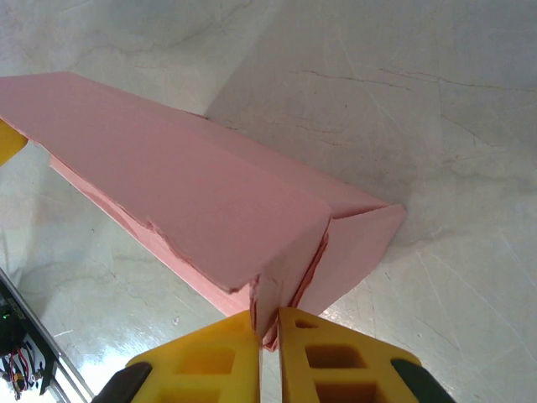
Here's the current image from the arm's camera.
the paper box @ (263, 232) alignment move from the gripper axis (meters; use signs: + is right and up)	[-0.002, 0.029]
